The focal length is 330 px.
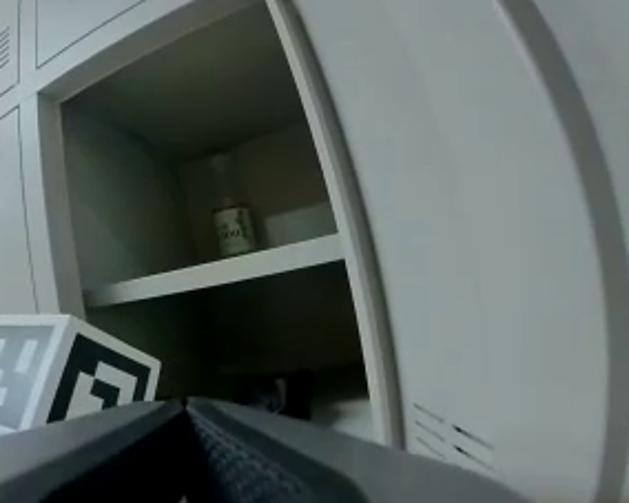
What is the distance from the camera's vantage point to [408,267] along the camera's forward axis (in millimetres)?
186

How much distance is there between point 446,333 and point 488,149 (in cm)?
8.9

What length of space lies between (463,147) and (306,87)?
12.3 cm

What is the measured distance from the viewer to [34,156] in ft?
0.75

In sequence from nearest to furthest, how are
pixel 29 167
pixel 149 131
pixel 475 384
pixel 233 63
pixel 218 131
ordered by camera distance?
1. pixel 475 384
2. pixel 29 167
3. pixel 233 63
4. pixel 149 131
5. pixel 218 131

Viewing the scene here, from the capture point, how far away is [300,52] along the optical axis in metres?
0.21

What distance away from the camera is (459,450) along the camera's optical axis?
0.16 metres

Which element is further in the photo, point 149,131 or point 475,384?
point 149,131

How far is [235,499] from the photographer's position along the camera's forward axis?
0.256 feet

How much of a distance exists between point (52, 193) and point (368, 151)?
0.27m

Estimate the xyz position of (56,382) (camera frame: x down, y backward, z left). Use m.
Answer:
(0.064, -0.116, 0.112)

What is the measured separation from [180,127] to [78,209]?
0.22m

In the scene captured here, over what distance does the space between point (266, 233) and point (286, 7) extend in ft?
1.37

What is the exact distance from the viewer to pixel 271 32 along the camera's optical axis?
0.29 m

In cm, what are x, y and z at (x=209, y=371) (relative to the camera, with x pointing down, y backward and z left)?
(22.6, -58.4, 18.4)

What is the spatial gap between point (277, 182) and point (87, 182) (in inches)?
13.68

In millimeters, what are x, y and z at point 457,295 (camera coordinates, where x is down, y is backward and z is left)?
(19, -152, -62)

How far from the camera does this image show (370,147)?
0.623ft

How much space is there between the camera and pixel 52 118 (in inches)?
9.55

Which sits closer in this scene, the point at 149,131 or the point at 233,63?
the point at 233,63

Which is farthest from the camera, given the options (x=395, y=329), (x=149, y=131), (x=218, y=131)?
(x=218, y=131)

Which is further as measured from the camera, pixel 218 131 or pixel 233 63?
pixel 218 131

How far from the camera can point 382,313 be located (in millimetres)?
210
